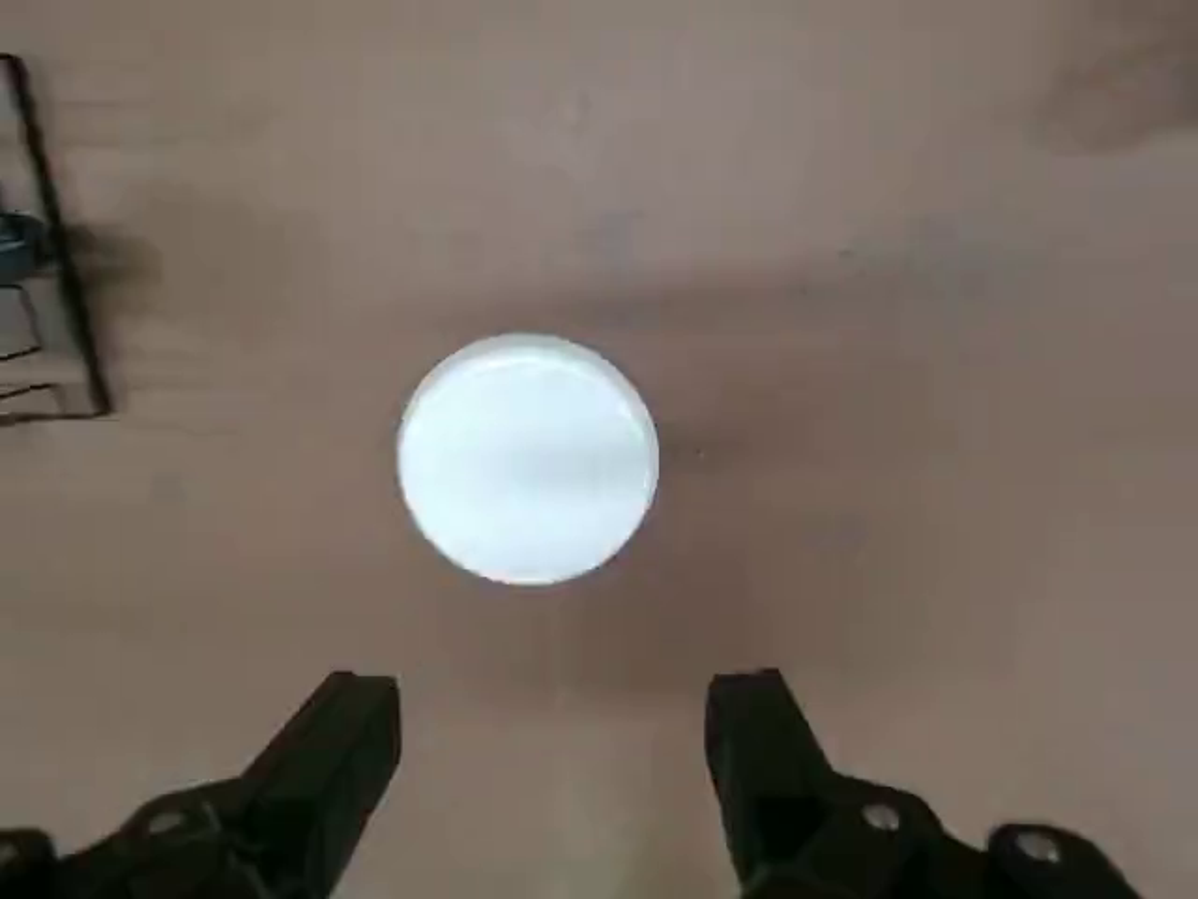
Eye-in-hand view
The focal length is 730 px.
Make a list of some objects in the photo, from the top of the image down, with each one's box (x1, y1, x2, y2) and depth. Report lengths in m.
1. black wire rack: [0, 54, 112, 427], 0.500 m
2. white round plate: [397, 335, 659, 584], 0.487 m

